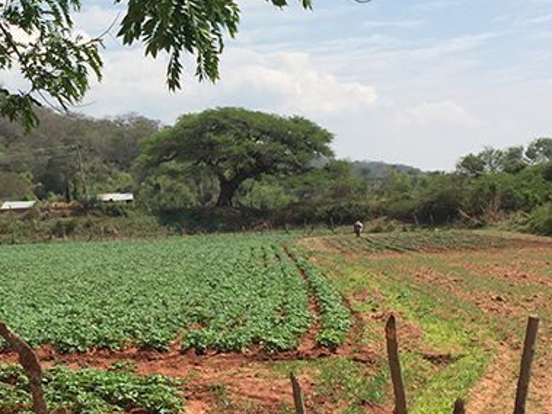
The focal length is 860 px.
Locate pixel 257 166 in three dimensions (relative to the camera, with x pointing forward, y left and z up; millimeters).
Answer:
(56775, 1372, 2594)

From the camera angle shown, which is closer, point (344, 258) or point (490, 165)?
point (344, 258)

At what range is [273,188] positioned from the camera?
74.8 m

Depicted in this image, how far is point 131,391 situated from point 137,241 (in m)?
37.2

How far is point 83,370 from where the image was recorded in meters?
8.65

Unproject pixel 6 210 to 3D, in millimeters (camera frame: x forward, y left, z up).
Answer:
(51527, 16611, -261)

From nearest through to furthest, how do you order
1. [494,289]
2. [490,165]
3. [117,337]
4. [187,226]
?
[117,337], [494,289], [187,226], [490,165]

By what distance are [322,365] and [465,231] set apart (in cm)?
3415

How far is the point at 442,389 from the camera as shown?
9.03 meters

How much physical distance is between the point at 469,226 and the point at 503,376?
1534 inches

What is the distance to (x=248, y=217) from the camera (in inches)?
2190

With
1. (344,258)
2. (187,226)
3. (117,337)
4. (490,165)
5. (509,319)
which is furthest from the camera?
(490,165)

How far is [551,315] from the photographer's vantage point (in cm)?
1391

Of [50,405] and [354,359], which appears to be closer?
[50,405]

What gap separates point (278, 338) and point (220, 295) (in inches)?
203

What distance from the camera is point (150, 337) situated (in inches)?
445

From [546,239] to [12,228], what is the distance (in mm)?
28698

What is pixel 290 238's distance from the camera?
141 ft

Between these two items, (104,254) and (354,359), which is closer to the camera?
(354,359)

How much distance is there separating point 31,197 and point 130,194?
29.1 feet

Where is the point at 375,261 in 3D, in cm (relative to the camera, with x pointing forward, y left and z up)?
(2719, -283, -164)

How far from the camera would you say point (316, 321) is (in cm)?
1322

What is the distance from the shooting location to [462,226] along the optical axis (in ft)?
158
